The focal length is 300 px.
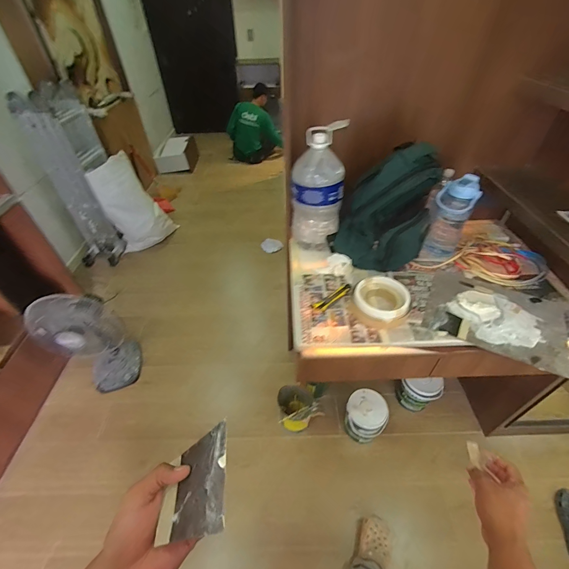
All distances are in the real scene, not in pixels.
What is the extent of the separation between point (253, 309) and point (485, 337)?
158.3 centimetres

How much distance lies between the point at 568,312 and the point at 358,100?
37.35 inches

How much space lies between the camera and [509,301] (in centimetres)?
94.7

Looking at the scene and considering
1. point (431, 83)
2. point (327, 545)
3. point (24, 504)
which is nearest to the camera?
point (431, 83)

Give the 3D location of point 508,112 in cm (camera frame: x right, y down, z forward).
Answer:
(78.5, -60.1, 103.3)

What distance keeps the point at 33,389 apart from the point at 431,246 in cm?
199.1

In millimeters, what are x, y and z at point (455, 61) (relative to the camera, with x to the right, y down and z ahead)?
(556, -726, 961)

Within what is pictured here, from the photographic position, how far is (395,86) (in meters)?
0.987

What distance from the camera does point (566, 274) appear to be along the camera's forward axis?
1005mm

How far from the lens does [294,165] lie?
99.6 cm

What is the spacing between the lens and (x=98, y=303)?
1479mm

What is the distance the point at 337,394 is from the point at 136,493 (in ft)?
4.387

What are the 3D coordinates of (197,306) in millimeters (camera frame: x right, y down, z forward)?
(-652, 166, 2223)

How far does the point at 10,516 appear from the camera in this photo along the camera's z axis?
1.268m

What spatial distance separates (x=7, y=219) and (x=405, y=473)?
2237mm

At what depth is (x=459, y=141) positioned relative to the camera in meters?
1.102

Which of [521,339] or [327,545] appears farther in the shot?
[327,545]

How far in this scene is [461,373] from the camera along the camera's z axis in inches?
40.06

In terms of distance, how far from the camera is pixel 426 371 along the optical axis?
100.0 cm

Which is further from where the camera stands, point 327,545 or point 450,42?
point 327,545

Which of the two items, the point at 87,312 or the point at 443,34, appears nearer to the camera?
the point at 443,34

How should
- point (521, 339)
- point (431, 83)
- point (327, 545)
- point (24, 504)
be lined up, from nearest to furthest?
point (521, 339), point (431, 83), point (327, 545), point (24, 504)

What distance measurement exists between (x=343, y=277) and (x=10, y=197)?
1.768 meters
